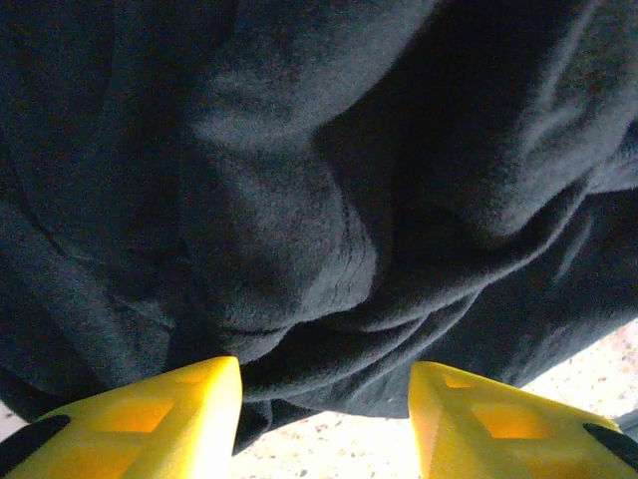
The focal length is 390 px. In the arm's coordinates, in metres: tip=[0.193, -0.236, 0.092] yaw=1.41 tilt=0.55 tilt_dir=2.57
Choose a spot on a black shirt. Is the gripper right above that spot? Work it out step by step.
Black shirt: pixel (299, 200)
Where the gripper would land: (308, 359)
Offset right in the image: about -0.007 m
Offset up in the image: about 0.043 m
Image right, in the arm's axes = (cos(yaw), sin(yaw)) = (cos(1.41), sin(1.41)) = (0.160, 0.987)
Image up, in the arm's axes = (-sin(yaw), cos(yaw)) = (-0.987, 0.160)
Move = offset right * image right + offset up * image up = -0.007 * (0.160, 0.987) + 0.043 * (-0.987, 0.160) = (-0.044, 0.000) m
New position = tip + move = (0.193, -0.236) + (-0.044, 0.000) = (0.149, -0.236) m
Length of the move = sqrt((-0.044)^2 + 0.000^2) = 0.044 m
Lined up (within 0.02 m)? 0.044 >= 0.02, so no
